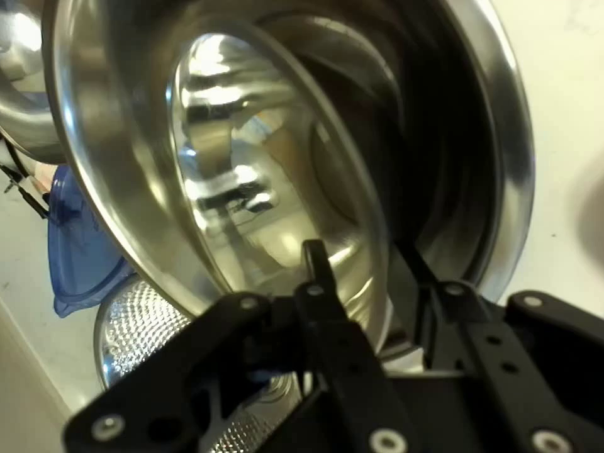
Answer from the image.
From the lens, the spot at (x=92, y=333) is about 19 inches away.
The distance from the camera to the spot at (x=178, y=357) is 4 inches.
Between the spot at (x=579, y=275) and the spot at (x=43, y=306), the nearer to the camera turns out to be the spot at (x=579, y=275).
The z-distance from the camera to the spot at (x=318, y=295) is 5 inches.
In this image, the depth of the spot at (x=40, y=225) is roughly 20 inches.
Relative to the camera, the spot at (x=411, y=316) sits at a depth of 6 inches.
